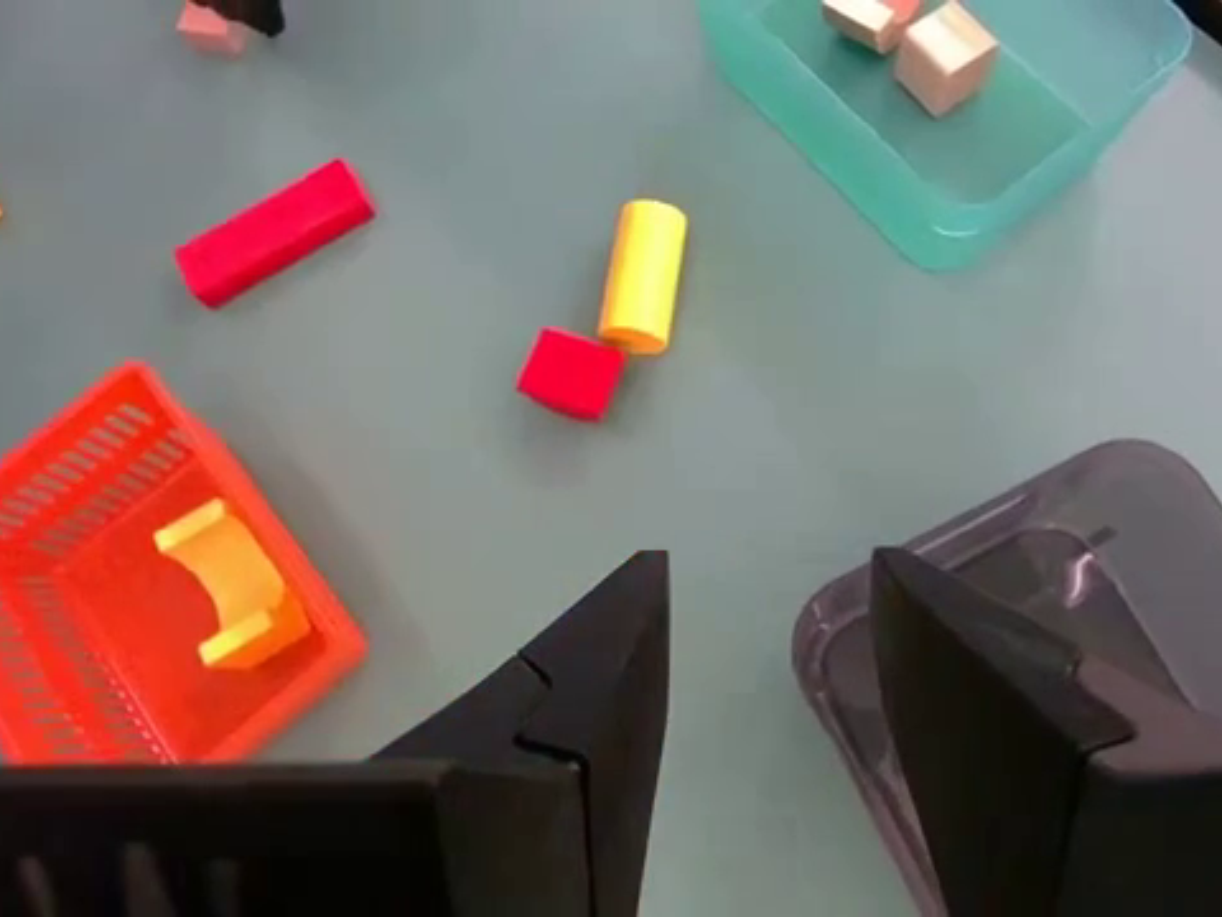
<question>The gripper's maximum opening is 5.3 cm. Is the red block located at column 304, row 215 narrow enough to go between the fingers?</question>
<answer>Yes.</answer>
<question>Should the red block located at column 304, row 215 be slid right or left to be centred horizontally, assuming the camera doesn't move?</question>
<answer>Right.</answer>
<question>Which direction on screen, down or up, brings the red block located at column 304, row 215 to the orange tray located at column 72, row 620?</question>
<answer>Down.</answer>
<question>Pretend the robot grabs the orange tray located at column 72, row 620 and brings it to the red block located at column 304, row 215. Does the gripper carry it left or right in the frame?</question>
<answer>Right.</answer>
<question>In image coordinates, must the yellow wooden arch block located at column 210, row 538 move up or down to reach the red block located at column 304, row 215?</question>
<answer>Up.</answer>
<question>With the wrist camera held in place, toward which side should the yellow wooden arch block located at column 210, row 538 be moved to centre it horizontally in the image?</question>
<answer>Right.</answer>
